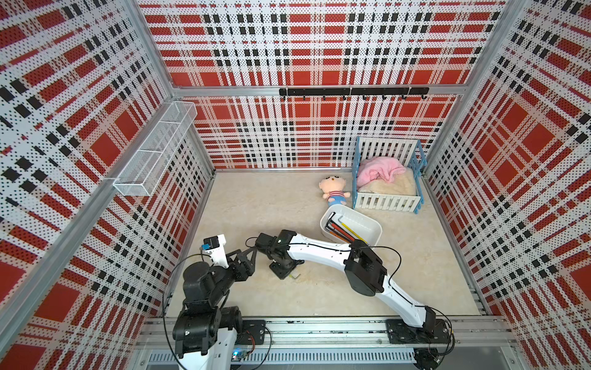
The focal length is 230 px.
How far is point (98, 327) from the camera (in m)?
0.606
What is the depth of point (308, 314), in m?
0.785
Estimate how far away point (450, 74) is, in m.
0.880
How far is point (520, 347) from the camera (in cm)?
72.1
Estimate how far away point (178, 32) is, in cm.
77.2
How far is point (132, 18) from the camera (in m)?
0.713
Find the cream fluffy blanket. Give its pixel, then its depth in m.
(404, 184), 1.059 m
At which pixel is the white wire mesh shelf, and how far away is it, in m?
(140, 177), 0.695 m
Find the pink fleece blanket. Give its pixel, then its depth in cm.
(371, 167), 100.8 cm
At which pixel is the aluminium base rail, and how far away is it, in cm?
(265, 344), 73.8 cm
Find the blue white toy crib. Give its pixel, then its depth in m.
(387, 173), 1.015 m
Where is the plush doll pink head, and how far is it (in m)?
(333, 187), 1.061 m
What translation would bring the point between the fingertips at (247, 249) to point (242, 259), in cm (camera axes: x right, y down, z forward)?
1.1, 0.5, -9.0
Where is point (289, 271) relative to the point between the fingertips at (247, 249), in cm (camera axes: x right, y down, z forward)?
12.5, 10.0, 8.9
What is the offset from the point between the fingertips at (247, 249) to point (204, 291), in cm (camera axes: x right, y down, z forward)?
-4.1, 4.3, -19.8
